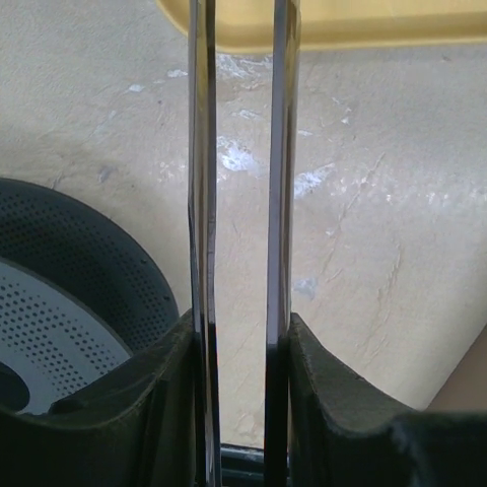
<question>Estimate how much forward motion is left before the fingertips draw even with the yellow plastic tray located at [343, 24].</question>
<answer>101 mm.</answer>
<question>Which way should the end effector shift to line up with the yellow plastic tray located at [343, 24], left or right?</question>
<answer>Right.</answer>
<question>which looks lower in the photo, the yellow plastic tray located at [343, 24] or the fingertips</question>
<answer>The fingertips.</answer>
